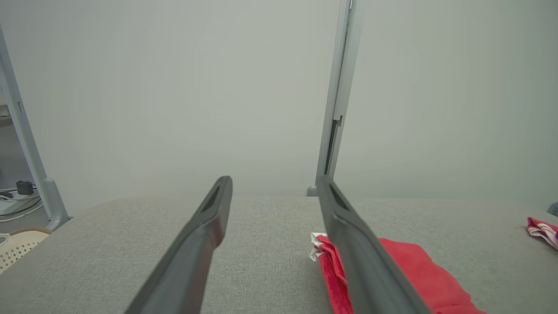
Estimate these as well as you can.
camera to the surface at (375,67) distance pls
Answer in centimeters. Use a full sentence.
The surface at (375,67) appears at a camera distance of 64.6 centimeters.
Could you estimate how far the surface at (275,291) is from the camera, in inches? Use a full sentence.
The depth of the surface at (275,291) is 9.8 inches.
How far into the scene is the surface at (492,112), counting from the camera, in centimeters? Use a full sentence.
The surface at (492,112) sits 71.4 centimeters from the camera.
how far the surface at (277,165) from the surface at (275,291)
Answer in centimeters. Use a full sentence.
The distance from the surface at (277,165) to the surface at (275,291) is 54.1 centimeters.
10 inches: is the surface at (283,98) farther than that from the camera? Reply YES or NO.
YES
